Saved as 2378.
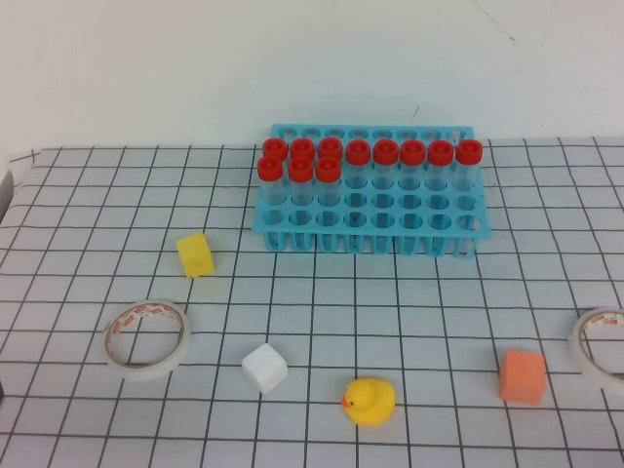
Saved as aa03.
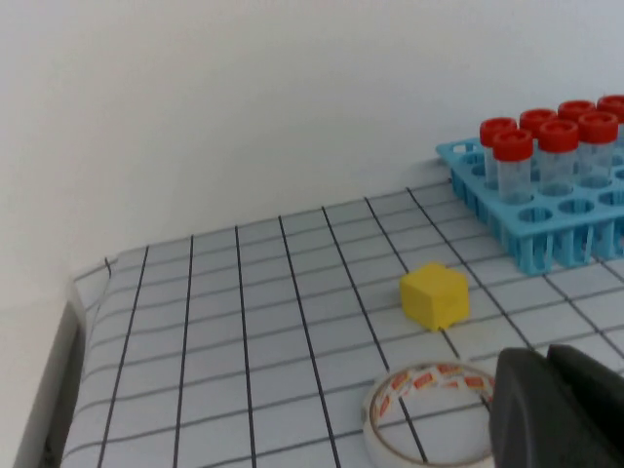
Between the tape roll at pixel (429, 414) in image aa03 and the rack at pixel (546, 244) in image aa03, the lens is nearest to the tape roll.
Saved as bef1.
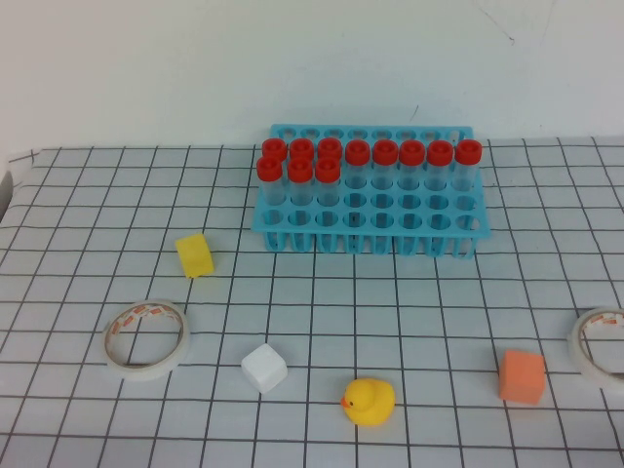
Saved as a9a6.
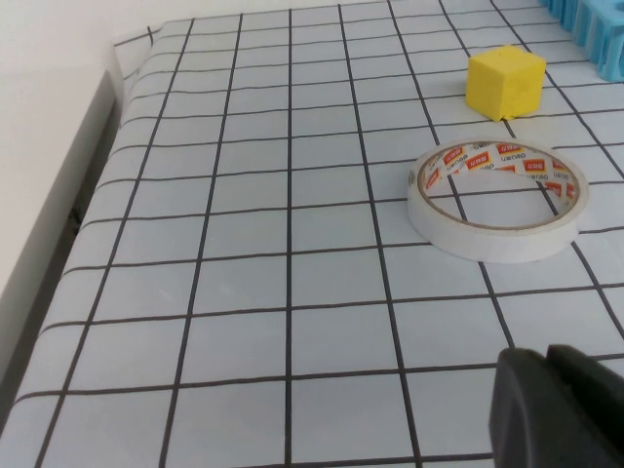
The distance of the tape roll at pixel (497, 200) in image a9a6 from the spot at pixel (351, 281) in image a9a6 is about 11.1cm.
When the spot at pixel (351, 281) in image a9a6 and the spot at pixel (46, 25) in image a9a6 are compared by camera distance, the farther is the spot at pixel (46, 25) in image a9a6.
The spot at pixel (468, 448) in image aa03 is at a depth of 36.3cm.
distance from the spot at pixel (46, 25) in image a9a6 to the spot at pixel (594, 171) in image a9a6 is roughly 57.7cm
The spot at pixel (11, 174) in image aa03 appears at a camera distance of 61.4cm.
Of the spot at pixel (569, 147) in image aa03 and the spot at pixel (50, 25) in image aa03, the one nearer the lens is the spot at pixel (569, 147) in image aa03.
